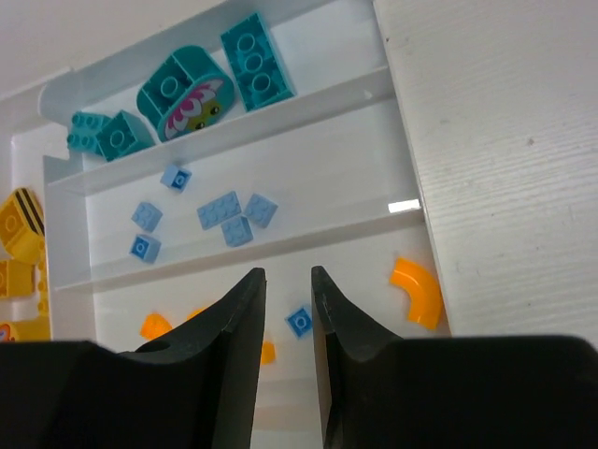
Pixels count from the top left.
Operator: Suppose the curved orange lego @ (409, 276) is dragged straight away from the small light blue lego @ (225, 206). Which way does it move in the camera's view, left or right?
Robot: right
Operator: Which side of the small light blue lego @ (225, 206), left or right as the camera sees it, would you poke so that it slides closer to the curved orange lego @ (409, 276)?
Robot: left
